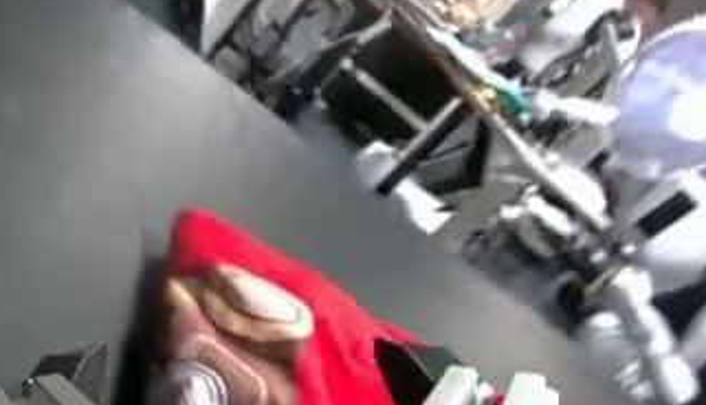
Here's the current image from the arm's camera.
Input: What's the depth of the spot at column 293, row 183 in this frame?
Output: Around 494 mm
Input: I'd like the distance from the camera to the spot at column 638, row 278.
Output: Around 1768 mm
Input: Estimate depth: the spot at column 482, row 362.
Output: Around 525 mm
Input: Tell me the distance from the viewpoint to the spot at column 410, row 69.
Output: Around 4056 mm
Input: How far is the spot at column 157, row 49 from where the picture was taken?
Output: Around 484 mm
Input: i need the depth for the spot at column 47, row 315
Output: Around 236 mm
Input: The spot at column 638, row 278 from the spot at column 47, row 315, distance?
Output: Around 1702 mm
